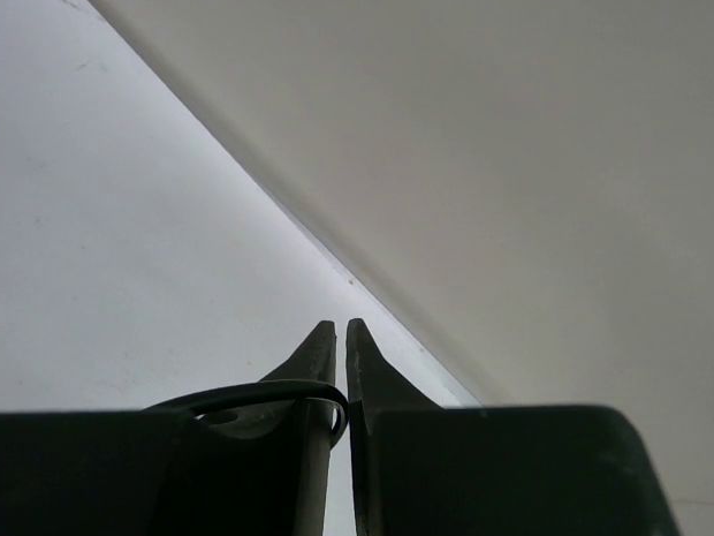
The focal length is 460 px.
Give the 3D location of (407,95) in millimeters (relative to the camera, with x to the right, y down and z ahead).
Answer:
(44, -152, 400)

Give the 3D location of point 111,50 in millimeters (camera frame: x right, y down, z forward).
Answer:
(-285, -252, 524)

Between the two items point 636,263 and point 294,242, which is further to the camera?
point 294,242

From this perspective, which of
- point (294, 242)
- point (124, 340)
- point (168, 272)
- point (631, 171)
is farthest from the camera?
point (294, 242)

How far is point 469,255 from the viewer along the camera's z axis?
478 millimetres

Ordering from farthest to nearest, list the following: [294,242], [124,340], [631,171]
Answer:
[294,242], [124,340], [631,171]

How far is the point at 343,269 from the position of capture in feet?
1.90

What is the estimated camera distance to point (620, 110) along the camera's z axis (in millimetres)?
320

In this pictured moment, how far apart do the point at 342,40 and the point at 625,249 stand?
0.994 ft

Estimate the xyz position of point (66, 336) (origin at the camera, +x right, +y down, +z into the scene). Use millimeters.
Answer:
(-256, 60, 397)

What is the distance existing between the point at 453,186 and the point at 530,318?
171 millimetres

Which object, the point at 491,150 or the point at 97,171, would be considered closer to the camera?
the point at 491,150

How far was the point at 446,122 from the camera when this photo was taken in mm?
397

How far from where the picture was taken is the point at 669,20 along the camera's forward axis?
0.905 feet

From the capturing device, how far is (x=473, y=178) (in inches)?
16.39

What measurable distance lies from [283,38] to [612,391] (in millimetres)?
497

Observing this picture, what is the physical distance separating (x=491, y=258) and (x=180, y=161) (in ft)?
1.18

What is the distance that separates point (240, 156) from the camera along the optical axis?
22.10 inches

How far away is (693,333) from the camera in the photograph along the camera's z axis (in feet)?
1.30

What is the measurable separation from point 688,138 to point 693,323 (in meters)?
0.17

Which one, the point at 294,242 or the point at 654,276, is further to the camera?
the point at 294,242

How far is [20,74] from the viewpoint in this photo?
0.46 meters

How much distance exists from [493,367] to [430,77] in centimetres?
35.9
